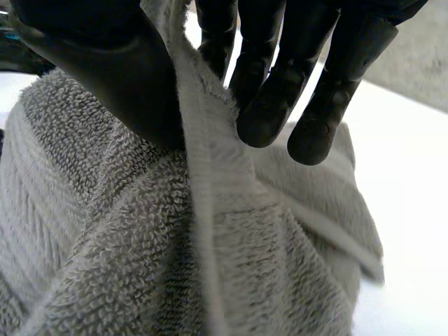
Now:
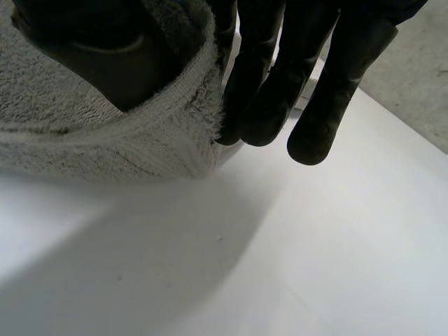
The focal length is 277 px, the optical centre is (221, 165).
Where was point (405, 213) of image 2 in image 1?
out of view
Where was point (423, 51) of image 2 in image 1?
out of view
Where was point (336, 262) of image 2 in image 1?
out of view
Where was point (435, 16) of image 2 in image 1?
out of view
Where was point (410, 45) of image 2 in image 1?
out of view
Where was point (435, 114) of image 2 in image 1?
out of view
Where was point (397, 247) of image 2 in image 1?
out of view
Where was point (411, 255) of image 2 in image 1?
out of view
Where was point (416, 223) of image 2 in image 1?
out of view
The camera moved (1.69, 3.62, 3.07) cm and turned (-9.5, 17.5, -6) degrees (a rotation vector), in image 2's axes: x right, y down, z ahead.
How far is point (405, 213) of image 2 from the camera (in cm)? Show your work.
In image 1: out of view, so can't triangulate
Depth ≈ 34.6 cm
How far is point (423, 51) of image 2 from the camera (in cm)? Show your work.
In image 1: out of view, so can't triangulate
Depth ≈ 51.2 cm
